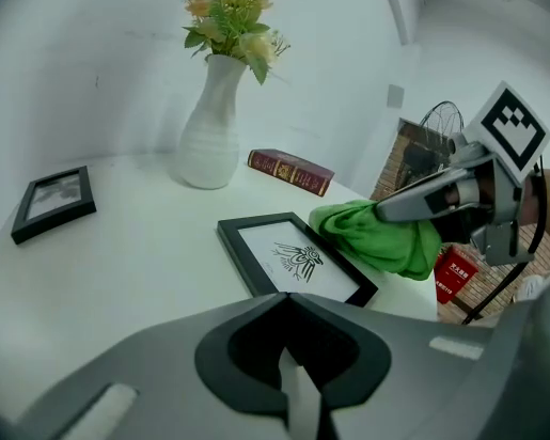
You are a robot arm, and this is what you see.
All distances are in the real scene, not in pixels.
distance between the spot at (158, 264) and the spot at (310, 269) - 0.142 m
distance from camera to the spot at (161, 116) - 0.304 m
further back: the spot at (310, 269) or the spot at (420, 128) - the spot at (420, 128)
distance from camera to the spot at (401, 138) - 1.301 m
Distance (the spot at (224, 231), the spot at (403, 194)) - 0.190 m
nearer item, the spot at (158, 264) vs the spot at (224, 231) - the spot at (158, 264)
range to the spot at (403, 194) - 0.137 m
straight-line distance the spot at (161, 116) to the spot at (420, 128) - 2.055 m
